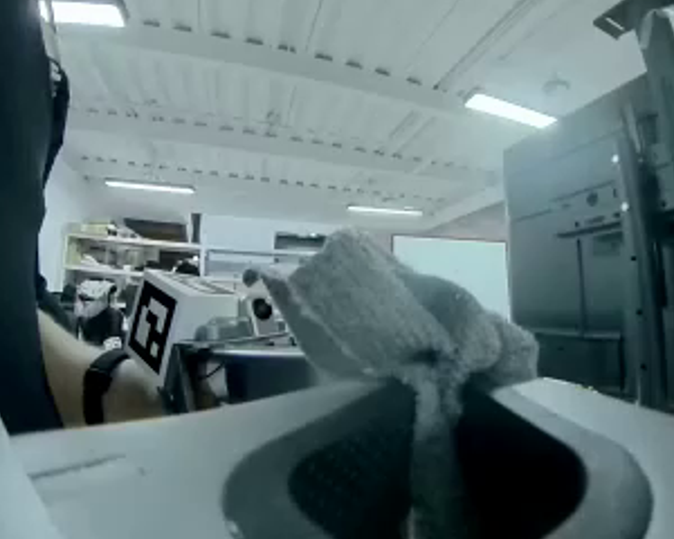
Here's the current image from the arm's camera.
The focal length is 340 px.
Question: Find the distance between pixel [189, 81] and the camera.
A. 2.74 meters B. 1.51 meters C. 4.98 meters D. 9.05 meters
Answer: A

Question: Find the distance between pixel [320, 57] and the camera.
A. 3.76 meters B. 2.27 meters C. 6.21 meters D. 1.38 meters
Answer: B

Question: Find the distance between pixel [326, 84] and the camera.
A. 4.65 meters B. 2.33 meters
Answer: B

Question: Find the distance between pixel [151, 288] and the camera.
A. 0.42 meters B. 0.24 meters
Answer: B

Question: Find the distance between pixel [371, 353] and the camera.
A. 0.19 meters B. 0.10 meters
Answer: B

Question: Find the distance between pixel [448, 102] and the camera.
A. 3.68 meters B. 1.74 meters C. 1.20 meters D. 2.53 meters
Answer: D

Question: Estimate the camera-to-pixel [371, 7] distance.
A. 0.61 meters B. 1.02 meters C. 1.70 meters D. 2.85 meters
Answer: C

